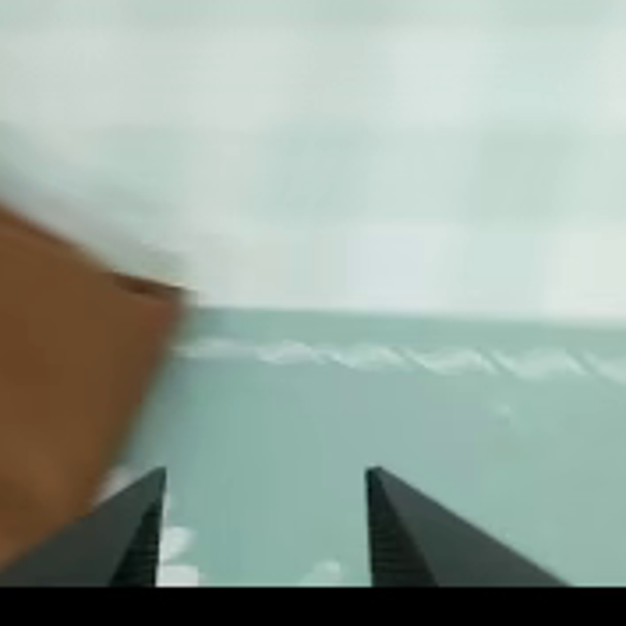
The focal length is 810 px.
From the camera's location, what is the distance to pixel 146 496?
169 millimetres

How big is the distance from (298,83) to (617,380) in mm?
177

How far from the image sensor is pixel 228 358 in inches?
14.28

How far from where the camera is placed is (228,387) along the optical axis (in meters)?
0.364

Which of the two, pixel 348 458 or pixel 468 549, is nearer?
pixel 468 549

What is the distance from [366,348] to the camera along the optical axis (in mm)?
349

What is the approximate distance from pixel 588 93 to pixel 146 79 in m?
0.184

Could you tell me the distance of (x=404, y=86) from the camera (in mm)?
336

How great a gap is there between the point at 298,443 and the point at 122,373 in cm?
8.8

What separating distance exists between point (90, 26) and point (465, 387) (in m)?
0.231

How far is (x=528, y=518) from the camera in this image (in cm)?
33.9

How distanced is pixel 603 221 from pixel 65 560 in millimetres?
257

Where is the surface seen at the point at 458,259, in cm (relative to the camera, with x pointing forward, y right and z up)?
(33.7, 5.9, 2.2)

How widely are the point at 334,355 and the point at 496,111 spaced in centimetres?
11.9

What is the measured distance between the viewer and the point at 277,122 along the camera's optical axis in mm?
349

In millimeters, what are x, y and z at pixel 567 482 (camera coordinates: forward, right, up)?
(335, 103, -69)

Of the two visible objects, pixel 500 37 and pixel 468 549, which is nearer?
pixel 468 549

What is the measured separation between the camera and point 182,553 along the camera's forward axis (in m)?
0.375

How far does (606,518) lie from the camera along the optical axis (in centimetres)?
33.2

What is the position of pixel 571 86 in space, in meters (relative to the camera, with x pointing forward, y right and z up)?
(0.322, 0.099, 0.087)
